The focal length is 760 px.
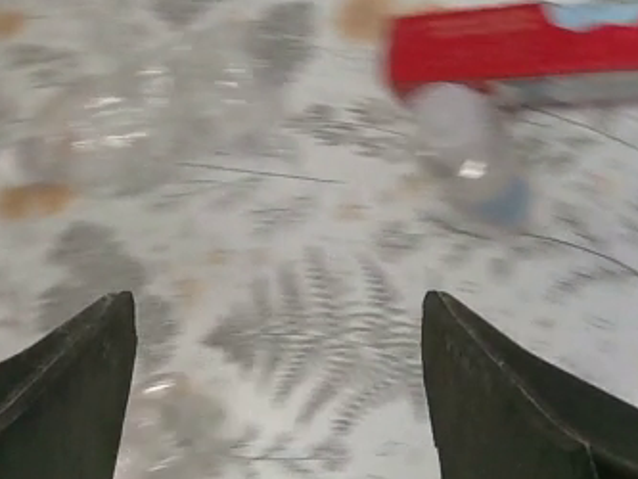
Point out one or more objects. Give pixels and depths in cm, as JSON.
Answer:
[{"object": "long red box", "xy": [608, 43], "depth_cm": 34.7}]

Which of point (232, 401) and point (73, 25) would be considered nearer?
point (232, 401)

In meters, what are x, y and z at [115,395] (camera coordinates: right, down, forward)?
(-0.035, 0.027, 0.130)

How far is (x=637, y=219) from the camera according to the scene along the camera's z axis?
1.211 ft

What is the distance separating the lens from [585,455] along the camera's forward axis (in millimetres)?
73

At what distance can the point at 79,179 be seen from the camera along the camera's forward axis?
0.522m

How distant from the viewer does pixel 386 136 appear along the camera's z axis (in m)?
0.435

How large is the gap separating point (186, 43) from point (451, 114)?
10.82 inches

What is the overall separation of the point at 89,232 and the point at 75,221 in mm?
16

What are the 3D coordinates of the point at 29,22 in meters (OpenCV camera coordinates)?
(-0.233, -0.175, 0.589)

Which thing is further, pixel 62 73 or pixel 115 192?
pixel 62 73

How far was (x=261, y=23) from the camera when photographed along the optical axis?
49.3 centimetres

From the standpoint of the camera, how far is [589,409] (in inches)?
3.52

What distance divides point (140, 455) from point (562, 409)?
15.53 inches

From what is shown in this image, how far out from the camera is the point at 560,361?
1.203 ft

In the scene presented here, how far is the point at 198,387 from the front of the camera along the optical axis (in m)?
0.441

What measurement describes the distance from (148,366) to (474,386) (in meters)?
0.376

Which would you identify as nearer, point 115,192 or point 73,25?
point 115,192
